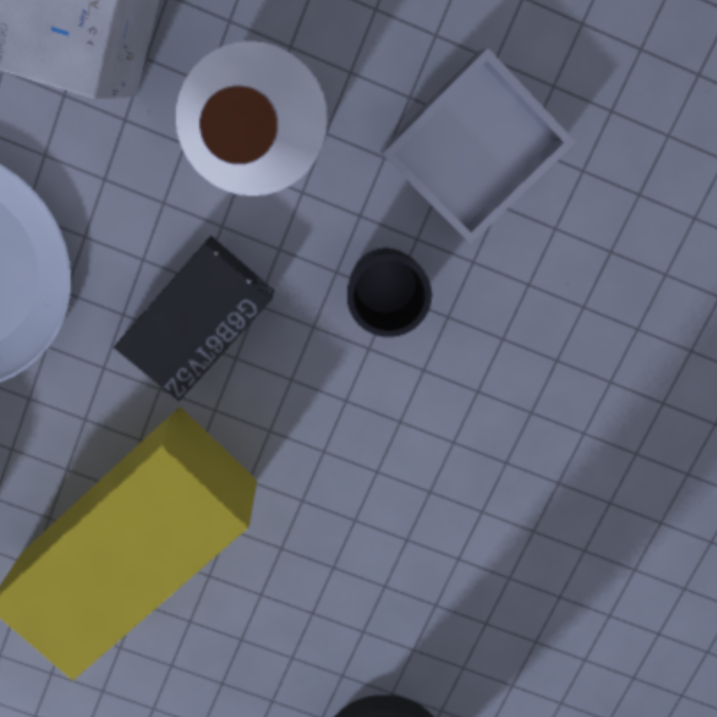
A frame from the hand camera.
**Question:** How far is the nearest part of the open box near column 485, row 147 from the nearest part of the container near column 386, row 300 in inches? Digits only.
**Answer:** 1.2

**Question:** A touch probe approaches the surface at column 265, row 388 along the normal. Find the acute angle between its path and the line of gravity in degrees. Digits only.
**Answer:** 0

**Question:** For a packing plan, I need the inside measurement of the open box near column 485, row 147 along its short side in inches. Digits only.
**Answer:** 2.6

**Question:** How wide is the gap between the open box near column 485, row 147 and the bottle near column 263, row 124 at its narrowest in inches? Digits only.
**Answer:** 1.4

